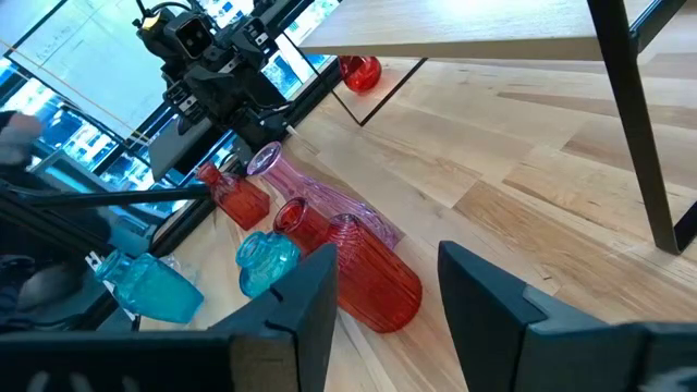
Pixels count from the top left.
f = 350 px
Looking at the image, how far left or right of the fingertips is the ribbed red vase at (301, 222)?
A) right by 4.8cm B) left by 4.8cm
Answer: B)
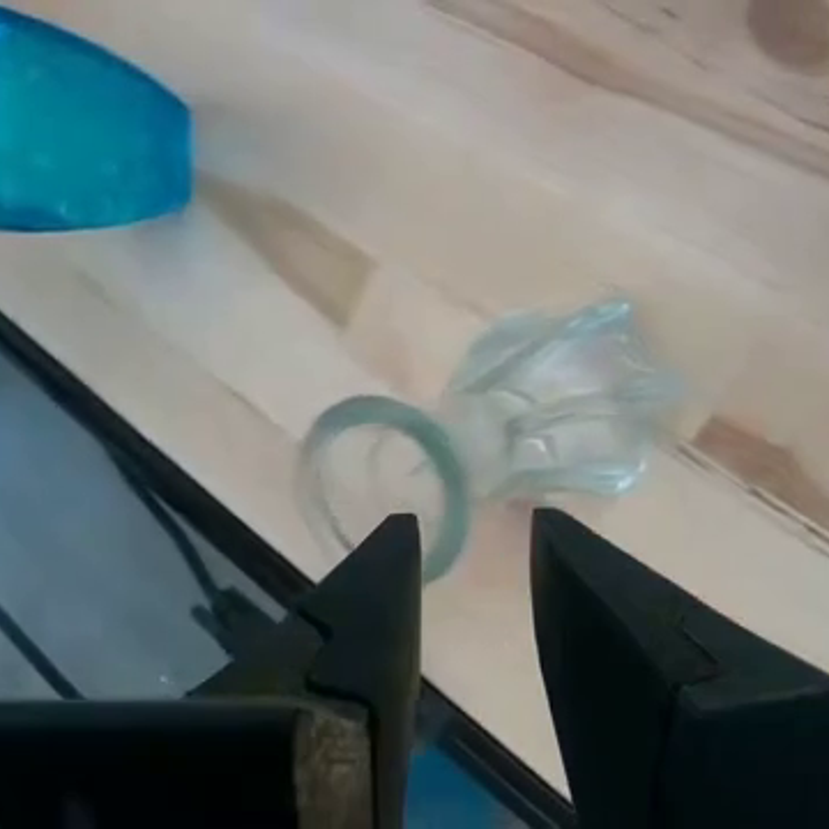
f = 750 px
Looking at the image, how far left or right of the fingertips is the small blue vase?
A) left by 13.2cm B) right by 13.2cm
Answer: A)
